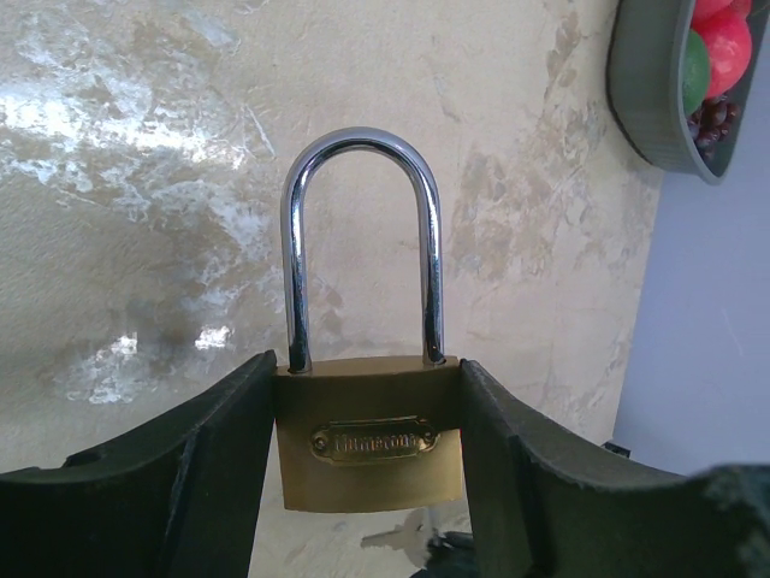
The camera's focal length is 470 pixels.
Down or up in the picture: which way must the brass padlock at column 367, row 424 go to end up at the steel shackle at column 359, row 137? Answer: up
Is a finger opening of 10cm wide enough for the brass padlock at column 367, row 424? Answer yes or no. Answer: yes
